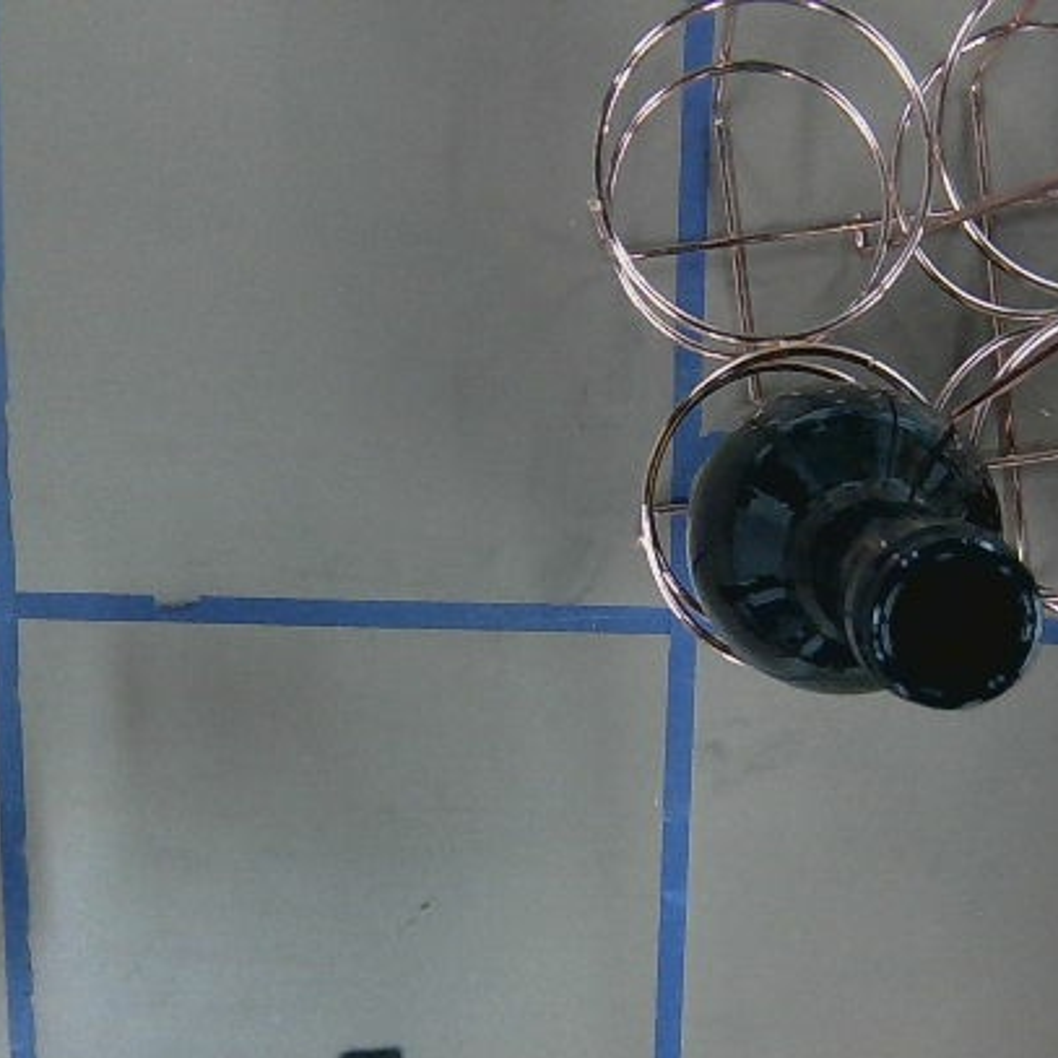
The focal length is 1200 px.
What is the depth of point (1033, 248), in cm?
41.7
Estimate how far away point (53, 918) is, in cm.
44.7
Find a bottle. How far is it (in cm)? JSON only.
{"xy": [853, 565], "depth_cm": 20.1}
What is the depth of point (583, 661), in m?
0.435
